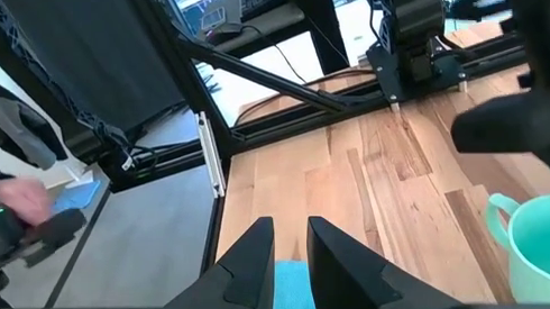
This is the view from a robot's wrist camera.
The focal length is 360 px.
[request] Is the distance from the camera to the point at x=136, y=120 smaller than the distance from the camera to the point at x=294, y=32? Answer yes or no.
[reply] no
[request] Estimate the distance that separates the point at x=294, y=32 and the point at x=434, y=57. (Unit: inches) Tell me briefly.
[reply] They're about 20.1 inches apart.
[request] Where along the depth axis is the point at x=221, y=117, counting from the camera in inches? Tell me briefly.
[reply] It's about 26.6 inches away.
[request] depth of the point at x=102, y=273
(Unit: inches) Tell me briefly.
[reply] That's 71.2 inches.
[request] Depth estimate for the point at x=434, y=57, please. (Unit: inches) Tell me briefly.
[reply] Close to 25.0 inches.
